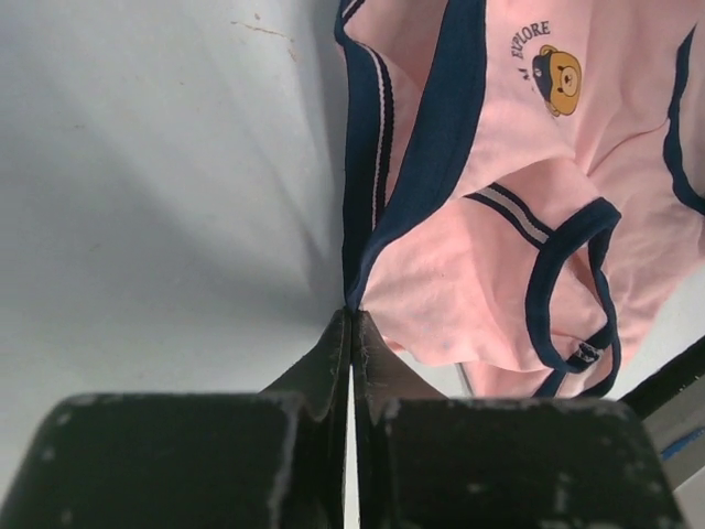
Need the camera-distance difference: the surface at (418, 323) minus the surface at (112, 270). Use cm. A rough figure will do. 4 centimeters
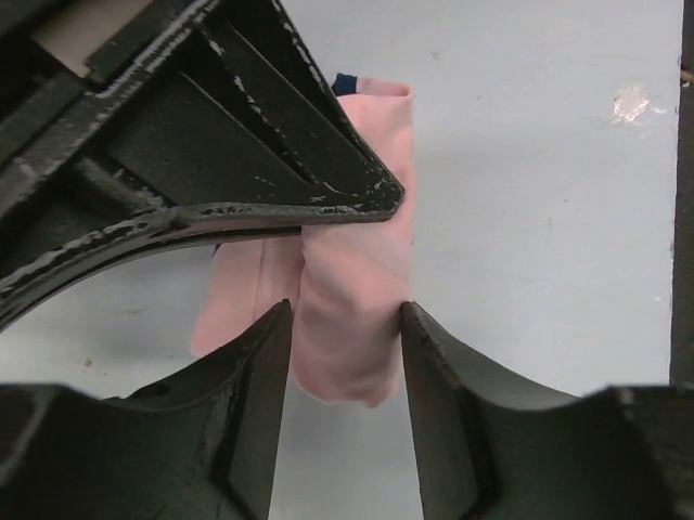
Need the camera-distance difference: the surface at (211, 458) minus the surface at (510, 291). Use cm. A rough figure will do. -10 centimeters
